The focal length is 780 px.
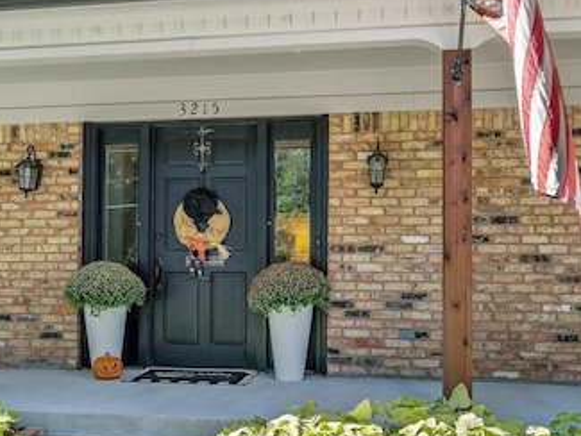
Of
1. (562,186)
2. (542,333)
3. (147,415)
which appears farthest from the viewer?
(542,333)

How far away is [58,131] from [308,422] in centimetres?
371

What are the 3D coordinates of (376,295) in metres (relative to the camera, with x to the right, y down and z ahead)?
(0.65, 0.60, 6.04)

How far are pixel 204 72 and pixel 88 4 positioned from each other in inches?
59.2

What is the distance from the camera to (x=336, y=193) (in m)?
6.15

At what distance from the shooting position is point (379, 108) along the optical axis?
6171 millimetres

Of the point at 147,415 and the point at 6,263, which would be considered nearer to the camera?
the point at 147,415

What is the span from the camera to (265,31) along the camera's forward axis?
4.91 metres

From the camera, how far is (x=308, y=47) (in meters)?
4.95

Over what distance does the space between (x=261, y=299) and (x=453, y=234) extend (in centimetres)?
176

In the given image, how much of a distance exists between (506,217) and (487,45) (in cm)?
128

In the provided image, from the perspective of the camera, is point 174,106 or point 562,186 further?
point 174,106

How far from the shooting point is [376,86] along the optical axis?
20.3 ft

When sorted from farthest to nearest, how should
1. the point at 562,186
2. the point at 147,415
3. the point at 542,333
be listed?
the point at 542,333
the point at 147,415
the point at 562,186

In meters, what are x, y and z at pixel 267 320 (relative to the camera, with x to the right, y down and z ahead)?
(-0.19, 0.82, 6.15)

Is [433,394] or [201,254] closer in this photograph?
[433,394]

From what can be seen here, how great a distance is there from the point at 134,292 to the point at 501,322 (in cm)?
280

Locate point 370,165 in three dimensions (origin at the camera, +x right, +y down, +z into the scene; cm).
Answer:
(60, -40, 605)

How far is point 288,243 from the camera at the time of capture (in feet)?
20.6

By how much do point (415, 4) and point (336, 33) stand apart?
0.48 m

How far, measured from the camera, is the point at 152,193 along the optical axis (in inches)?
255

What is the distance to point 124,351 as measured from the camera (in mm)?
6395

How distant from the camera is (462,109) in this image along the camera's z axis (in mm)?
4581
